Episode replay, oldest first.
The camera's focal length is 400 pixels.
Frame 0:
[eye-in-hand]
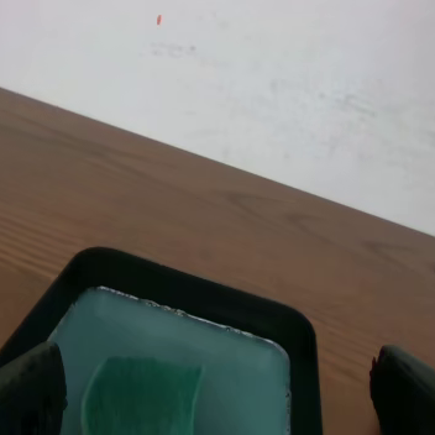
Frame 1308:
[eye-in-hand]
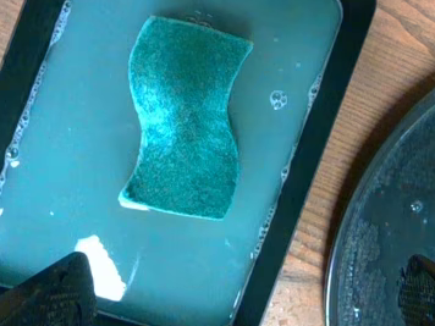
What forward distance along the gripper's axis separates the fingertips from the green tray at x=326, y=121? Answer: 166 mm
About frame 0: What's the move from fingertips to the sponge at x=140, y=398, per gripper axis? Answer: Left: 45 mm, down: 120 mm, forward: 91 mm
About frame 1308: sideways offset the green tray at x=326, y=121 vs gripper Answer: Right: 52 mm
